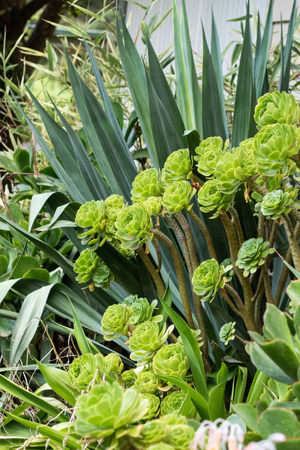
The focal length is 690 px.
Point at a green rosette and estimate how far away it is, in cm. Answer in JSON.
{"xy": [108, 410], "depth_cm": 103.0}
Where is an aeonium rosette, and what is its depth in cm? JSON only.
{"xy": [133, 226], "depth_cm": 157.4}
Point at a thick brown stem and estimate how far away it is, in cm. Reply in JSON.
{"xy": [178, 273], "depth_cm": 174.2}
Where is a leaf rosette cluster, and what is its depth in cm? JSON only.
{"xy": [253, 255], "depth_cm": 158.5}
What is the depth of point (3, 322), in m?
2.181
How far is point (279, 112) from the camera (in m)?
1.526
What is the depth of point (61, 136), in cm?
244.6
